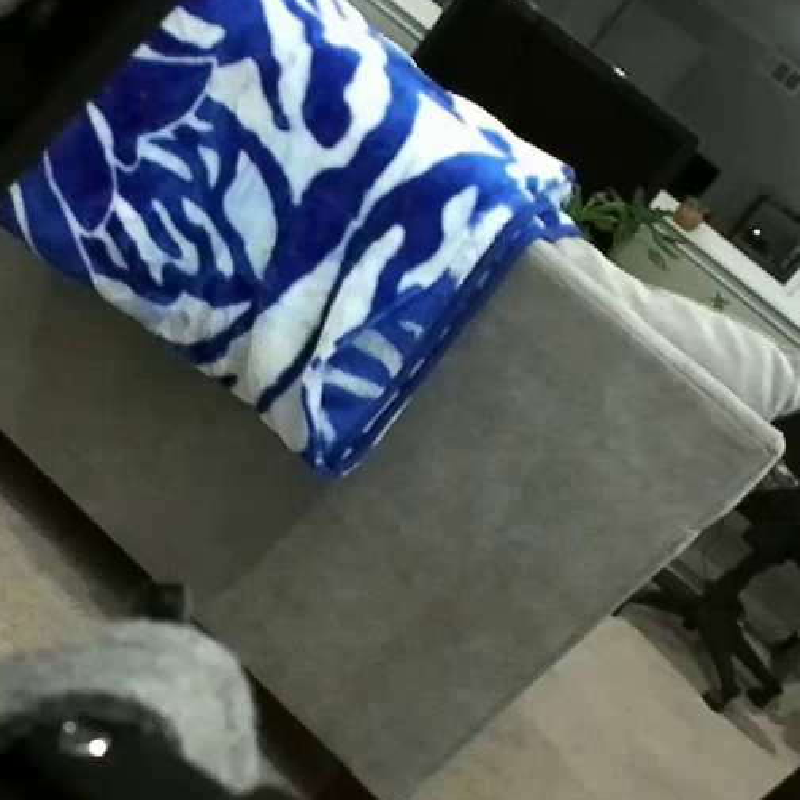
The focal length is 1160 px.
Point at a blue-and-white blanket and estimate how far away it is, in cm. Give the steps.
Pixel: (288, 200)
Edge pixels: (180, 350), (410, 62)
Size in pixels = √((410 − 180)² + (350 − 62)²) = 369 px
True size ≈ 39.8 cm
Depth = focal length × true size / size in pixels = 1160 × 39.8 / 369 = 125.1 cm
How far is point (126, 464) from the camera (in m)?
1.55
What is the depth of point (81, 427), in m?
1.56
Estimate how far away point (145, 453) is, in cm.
152.4
